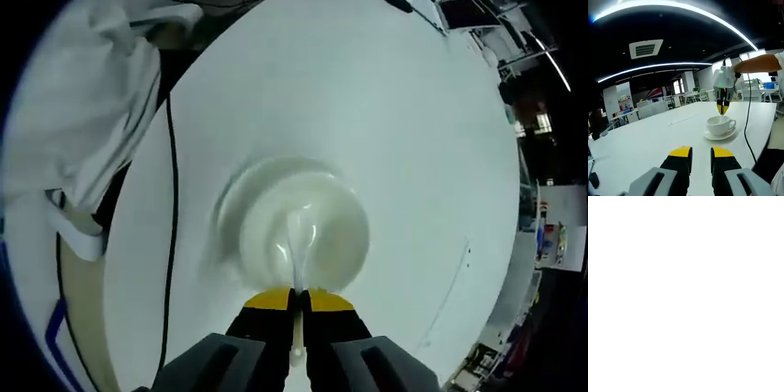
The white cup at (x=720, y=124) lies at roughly 29 cm from the camera.
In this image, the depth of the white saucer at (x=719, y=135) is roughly 31 cm.
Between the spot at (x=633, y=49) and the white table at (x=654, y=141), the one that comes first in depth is the white table at (x=654, y=141).
